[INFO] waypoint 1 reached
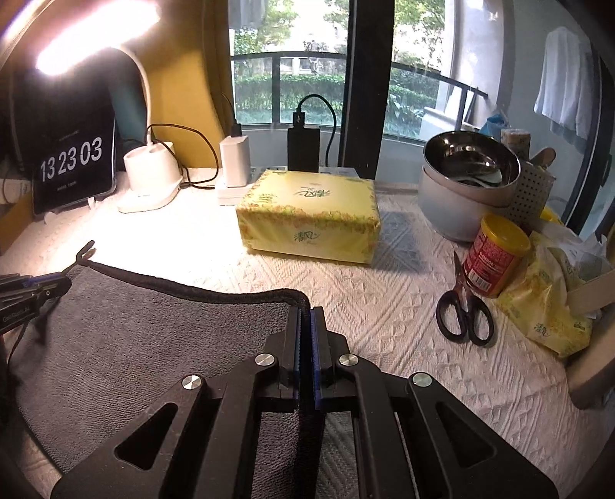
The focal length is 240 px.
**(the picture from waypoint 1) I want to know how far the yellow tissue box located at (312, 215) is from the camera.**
Approx. 186 mm

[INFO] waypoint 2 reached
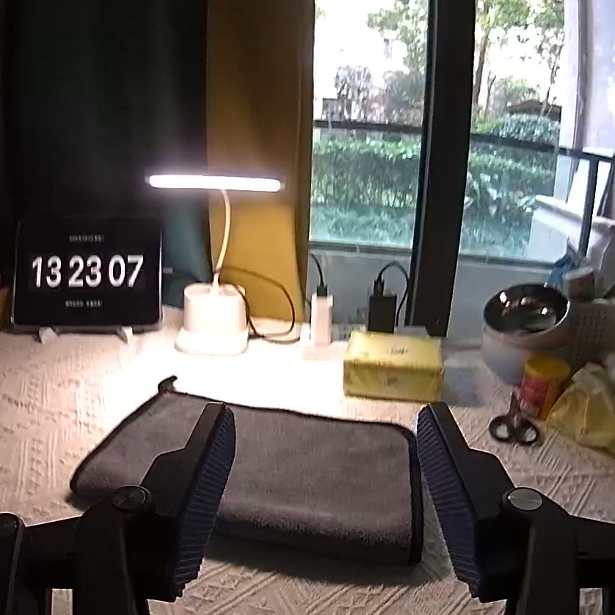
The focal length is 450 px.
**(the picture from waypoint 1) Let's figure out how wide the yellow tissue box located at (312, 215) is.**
Approx. 119 mm

